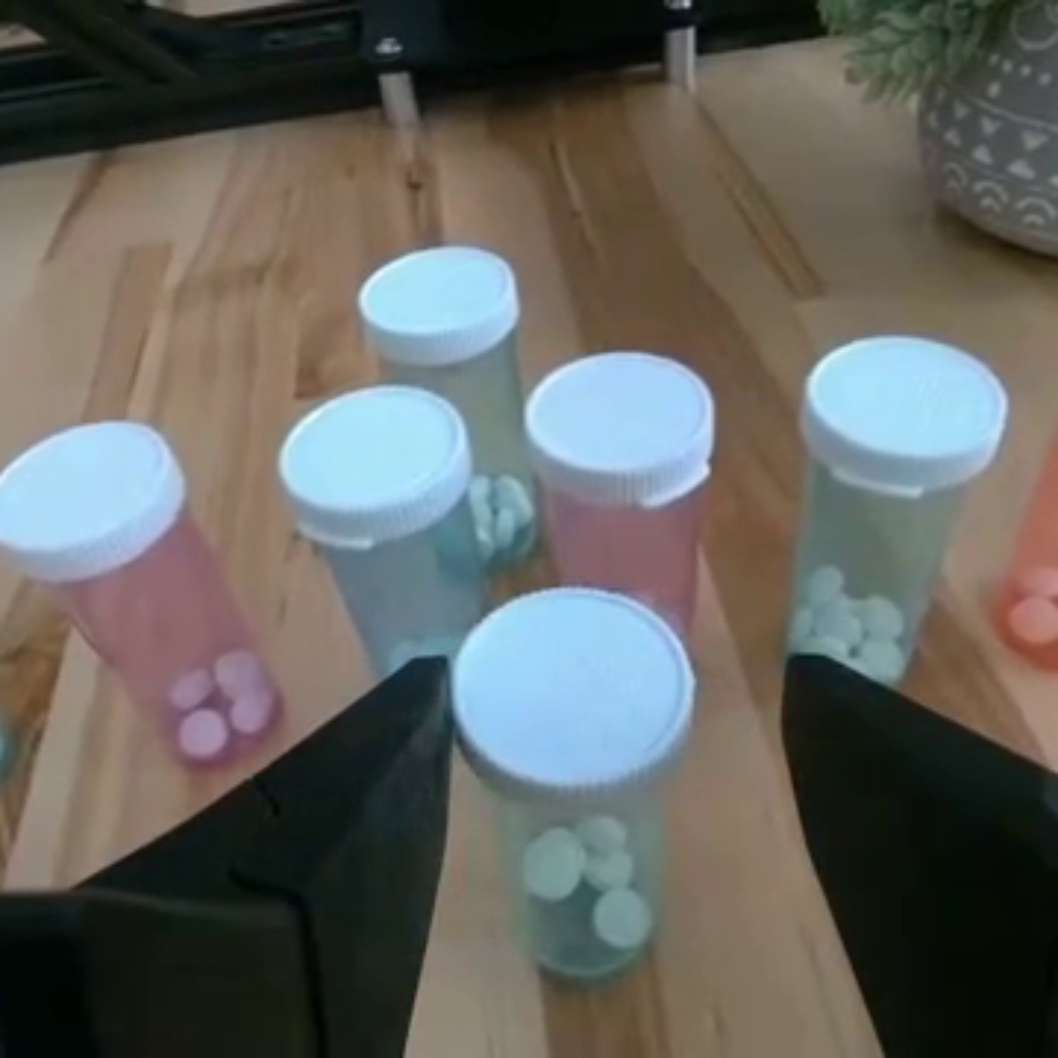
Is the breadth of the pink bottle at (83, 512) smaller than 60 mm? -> Yes.
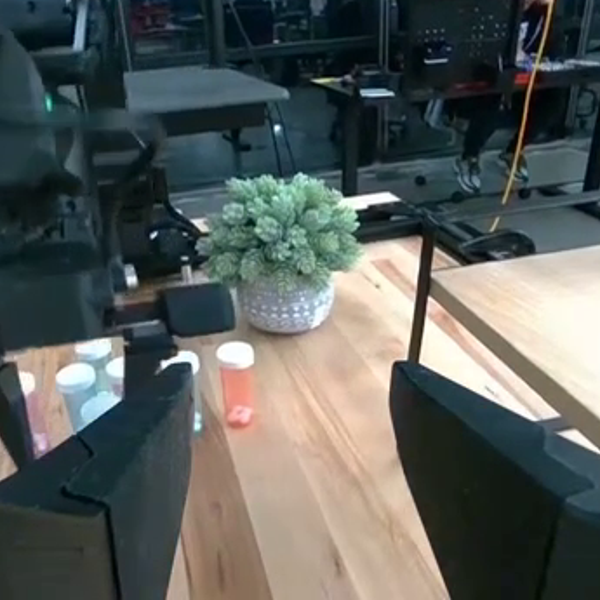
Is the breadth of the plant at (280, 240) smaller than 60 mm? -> No.
